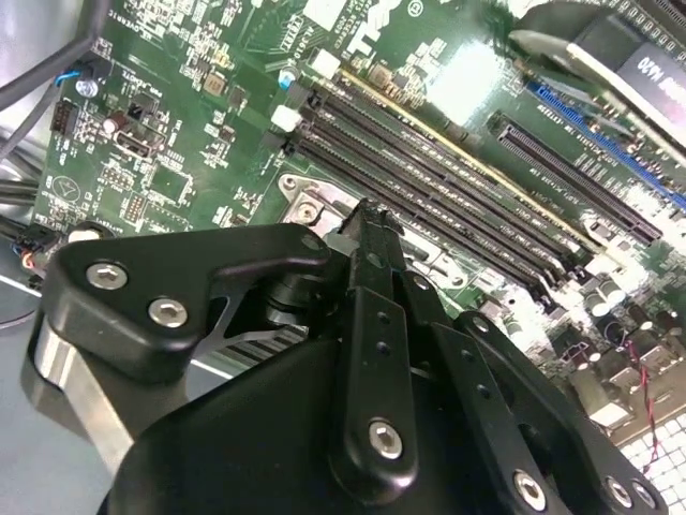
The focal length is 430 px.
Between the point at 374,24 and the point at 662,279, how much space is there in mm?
180

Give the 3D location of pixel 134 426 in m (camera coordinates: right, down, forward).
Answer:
(-0.030, 0.025, 0.062)

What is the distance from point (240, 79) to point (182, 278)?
111 mm

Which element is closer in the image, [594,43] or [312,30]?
[594,43]

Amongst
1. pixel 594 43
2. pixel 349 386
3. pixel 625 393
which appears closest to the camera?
pixel 349 386

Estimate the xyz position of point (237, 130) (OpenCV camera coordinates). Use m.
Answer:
(-0.042, -0.051, 0.174)

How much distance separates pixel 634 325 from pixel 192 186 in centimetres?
22.8

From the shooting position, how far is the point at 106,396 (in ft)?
0.211

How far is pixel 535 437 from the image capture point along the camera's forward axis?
9.3 centimetres

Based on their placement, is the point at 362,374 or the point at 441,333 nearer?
the point at 362,374

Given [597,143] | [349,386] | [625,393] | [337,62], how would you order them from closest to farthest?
[349,386] < [337,62] < [597,143] < [625,393]

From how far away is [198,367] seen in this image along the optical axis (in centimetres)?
23.7

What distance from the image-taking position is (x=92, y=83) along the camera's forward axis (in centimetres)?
16.5

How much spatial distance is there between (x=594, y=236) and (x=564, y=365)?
8.3 cm

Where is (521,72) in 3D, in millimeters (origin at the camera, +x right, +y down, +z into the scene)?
(67, -68, 158)

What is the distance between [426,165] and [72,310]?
5.61 inches

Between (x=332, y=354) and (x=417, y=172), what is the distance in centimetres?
11.4

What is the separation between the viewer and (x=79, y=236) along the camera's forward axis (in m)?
0.197

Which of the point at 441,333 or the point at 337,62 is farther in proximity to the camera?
the point at 337,62

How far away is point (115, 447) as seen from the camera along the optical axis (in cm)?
6.4

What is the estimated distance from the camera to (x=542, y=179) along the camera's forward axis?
0.588 feet

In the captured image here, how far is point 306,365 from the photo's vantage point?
79mm

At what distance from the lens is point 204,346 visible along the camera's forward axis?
0.092 metres
